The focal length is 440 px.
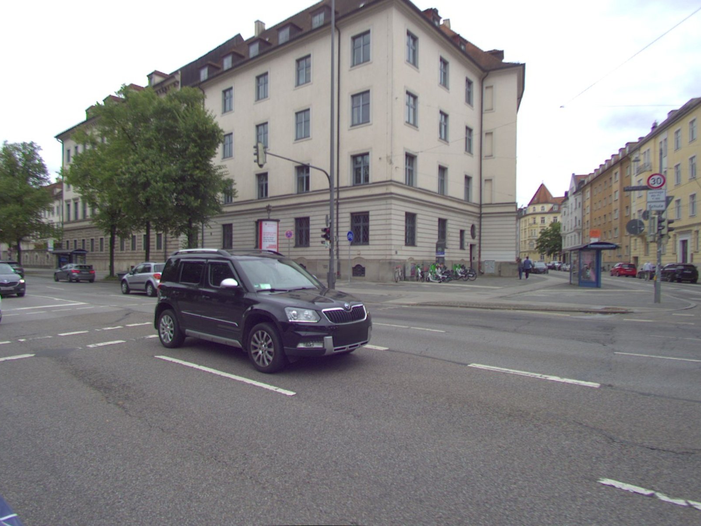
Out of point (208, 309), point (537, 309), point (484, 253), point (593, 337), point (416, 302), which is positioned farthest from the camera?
point (484, 253)

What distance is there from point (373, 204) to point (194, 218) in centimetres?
1188

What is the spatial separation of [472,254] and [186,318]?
1442 inches

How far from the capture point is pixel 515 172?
3981cm

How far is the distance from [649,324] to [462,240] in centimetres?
2759

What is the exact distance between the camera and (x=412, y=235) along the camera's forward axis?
31.7 m

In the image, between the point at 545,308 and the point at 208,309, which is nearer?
the point at 208,309

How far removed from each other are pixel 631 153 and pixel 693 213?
70.1 feet

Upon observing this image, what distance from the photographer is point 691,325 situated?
1088 centimetres

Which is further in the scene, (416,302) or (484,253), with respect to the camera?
(484,253)

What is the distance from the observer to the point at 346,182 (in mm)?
31108

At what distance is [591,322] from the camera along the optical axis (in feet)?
37.7

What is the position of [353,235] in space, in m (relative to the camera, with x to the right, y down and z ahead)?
(0.18, -1.56, 25.25)

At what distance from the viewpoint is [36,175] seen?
2029 inches

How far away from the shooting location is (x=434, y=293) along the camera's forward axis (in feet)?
67.8

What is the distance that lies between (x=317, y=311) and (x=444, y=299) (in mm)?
12425

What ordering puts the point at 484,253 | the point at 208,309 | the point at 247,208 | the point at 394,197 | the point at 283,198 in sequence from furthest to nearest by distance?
1. the point at 484,253
2. the point at 247,208
3. the point at 283,198
4. the point at 394,197
5. the point at 208,309

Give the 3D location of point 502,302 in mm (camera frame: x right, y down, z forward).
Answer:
(5569, 1410, 16522)

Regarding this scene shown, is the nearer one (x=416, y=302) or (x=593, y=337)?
(x=593, y=337)

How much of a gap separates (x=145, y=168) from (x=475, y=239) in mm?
28198

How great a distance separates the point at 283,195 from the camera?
35.0 metres

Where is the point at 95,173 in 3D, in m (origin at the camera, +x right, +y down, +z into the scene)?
(-16.20, -5.53, 26.72)

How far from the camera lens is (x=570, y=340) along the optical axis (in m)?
8.71
